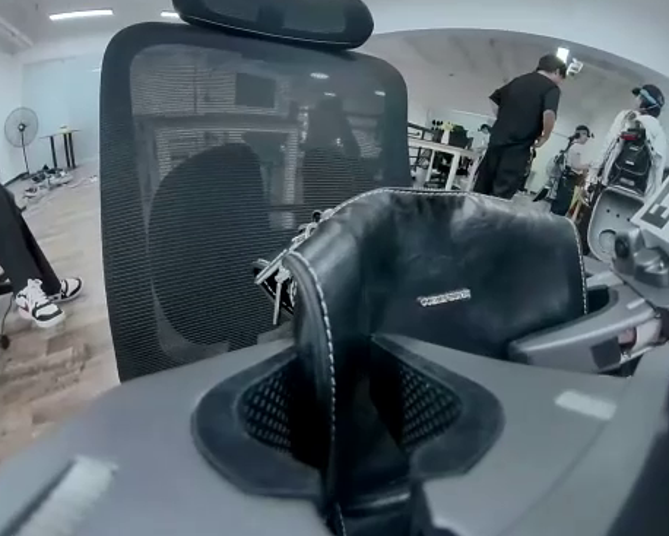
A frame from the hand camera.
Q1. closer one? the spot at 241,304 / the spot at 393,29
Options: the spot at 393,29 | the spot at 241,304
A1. the spot at 241,304

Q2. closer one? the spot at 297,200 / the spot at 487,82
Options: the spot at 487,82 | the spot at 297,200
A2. the spot at 297,200

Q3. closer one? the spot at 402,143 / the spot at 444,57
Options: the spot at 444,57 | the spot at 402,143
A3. the spot at 402,143

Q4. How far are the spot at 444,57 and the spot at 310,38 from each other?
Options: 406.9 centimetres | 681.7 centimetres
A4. 406.9 centimetres

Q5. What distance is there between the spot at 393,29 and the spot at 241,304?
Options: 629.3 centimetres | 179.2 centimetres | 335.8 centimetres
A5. 335.8 centimetres

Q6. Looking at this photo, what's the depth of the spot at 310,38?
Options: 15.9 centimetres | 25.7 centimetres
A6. 25.7 centimetres

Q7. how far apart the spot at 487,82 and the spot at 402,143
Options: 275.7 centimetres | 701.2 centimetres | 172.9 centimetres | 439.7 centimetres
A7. 439.7 centimetres

